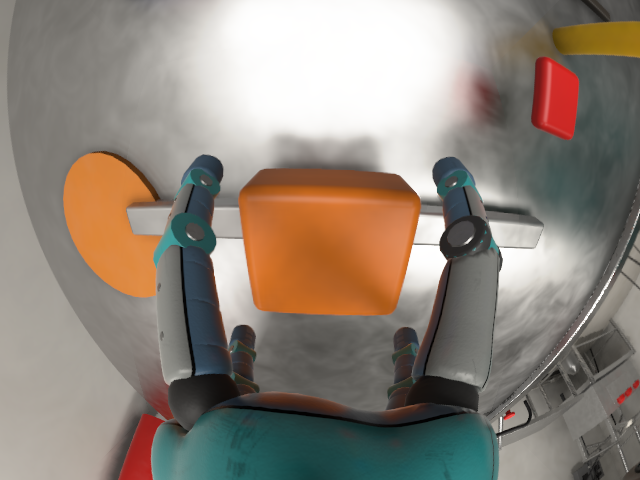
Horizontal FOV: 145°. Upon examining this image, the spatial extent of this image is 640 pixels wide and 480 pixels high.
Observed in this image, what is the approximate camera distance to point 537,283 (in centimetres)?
23.9

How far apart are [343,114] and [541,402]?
4.490m

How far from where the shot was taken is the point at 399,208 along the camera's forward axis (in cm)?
12.5

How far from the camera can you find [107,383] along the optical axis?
0.516 metres

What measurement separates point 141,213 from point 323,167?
163 millimetres

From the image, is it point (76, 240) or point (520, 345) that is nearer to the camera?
point (76, 240)

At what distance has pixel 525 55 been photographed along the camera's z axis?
0.122m

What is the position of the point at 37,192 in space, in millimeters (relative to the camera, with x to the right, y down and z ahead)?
(-397, -67, 190)

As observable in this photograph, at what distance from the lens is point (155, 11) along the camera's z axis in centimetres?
11.4

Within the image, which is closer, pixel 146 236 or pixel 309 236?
pixel 309 236

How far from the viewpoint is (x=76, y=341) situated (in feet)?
1.412

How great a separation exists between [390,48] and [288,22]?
7.4 cm

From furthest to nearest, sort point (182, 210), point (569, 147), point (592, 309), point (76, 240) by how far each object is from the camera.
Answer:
1. point (592, 309)
2. point (76, 240)
3. point (569, 147)
4. point (182, 210)

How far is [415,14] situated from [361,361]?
0.371 meters

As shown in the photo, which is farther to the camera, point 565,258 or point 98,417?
point 98,417

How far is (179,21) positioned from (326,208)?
7.50 inches

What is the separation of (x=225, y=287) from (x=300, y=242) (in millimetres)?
149

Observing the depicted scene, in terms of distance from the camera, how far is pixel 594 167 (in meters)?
0.158

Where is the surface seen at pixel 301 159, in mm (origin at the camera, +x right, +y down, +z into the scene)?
(-14, -60, 182)

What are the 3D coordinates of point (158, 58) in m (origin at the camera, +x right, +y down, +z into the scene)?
(-0.129, -0.146, 0.137)

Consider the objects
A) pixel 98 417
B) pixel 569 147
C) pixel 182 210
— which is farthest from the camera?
pixel 98 417

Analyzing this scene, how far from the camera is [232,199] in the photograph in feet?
0.629

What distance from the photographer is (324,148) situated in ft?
0.582
